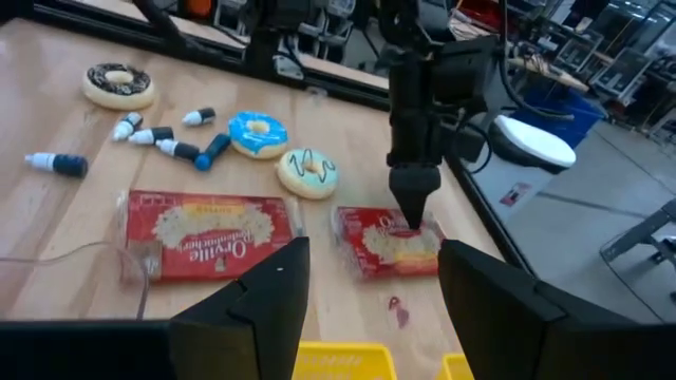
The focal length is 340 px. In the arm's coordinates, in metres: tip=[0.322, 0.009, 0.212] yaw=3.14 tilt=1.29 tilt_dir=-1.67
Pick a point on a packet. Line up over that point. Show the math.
Packet: pixel (386, 245)
Going straight down, the gripper lands: below the picture
Error right in the picture ~ 0.107 m
Error up in the picture ~ 0.209 m
Picture right, in the arm's axes = (cos(yaw), sin(yaw)) = (cos(3.14), sin(3.14)) = (-1.000, 0.002)
Picture up, in the arm's axes = (-sin(yaw), cos(yaw)) = (-0.002, -1.000)
Move = error right * picture right + error up * picture up = 0.107 * (-1.000, 0.002) + 0.209 * (-0.002, -1.000) = (-0.107, -0.209) m
New position = tip + move = (0.322, 0.009) + (-0.107, -0.209) = (0.215, -0.200) m
Distance to move = sqrt((-0.107)**2 + (-0.209)**2) = 0.235 m
Lined up to begin with (within 0.02 m)? 0.235 >= 0.02, so no
